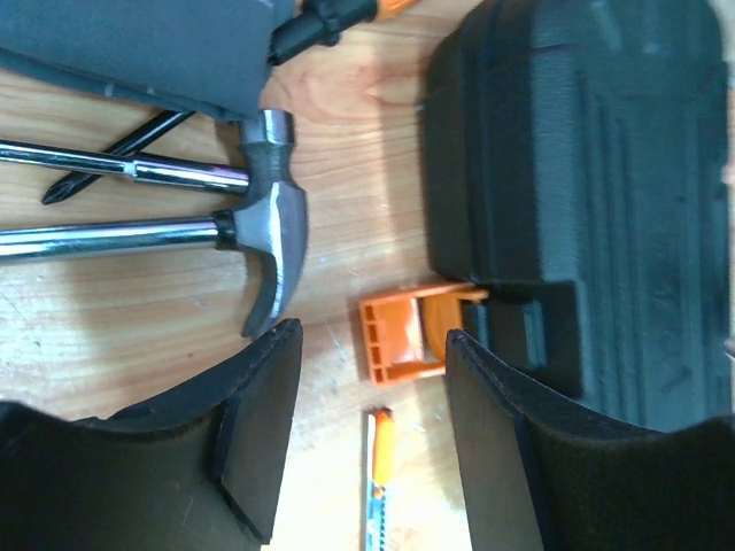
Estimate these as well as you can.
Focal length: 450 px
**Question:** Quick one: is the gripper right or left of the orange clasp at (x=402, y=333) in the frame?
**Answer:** Left

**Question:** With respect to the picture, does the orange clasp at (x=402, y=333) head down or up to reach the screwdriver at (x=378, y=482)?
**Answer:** Down

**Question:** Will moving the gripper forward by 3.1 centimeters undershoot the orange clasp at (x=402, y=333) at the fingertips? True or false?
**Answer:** False

